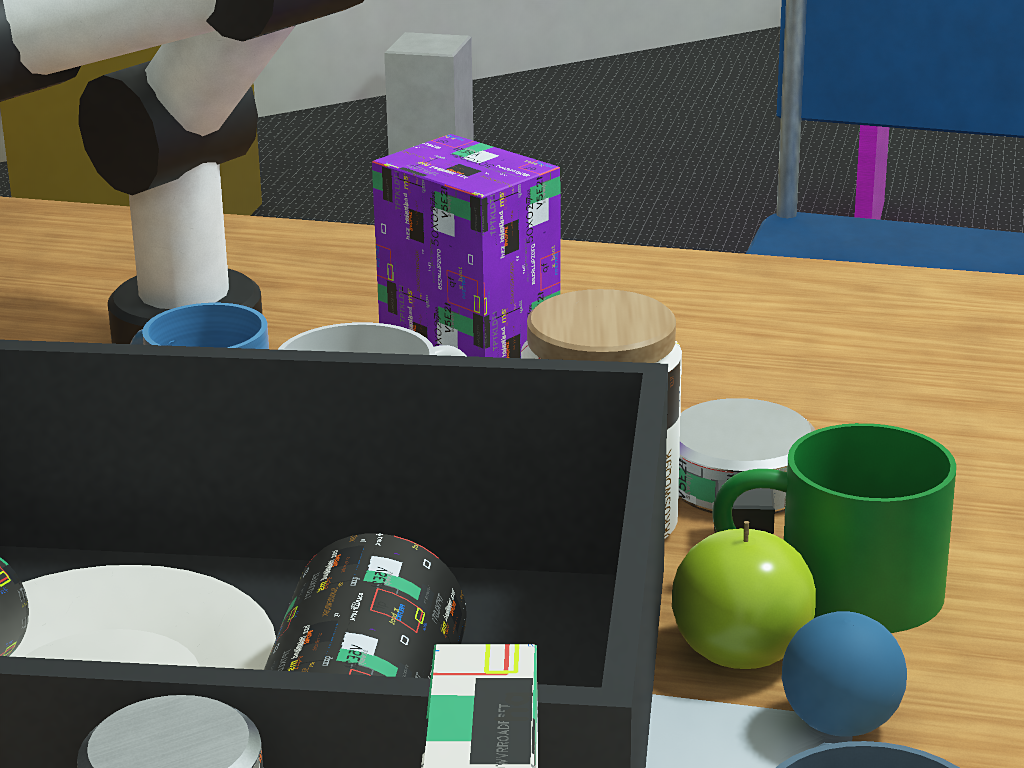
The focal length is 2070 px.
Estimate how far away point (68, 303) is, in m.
1.418
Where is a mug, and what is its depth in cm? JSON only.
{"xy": [864, 535], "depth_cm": 100.9}
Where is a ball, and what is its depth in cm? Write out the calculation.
Position in the image: (844, 674)
Edges: (782, 674), (906, 674)
Apparent size = 906 − 782 = 124 px
True size ≈ 5.5 cm
Depth = focal length × true size ÷ apparent size = 2070 × 5.5 ÷ 124 = 91.8 cm
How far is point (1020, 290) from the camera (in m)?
1.416
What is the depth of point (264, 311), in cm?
140.2
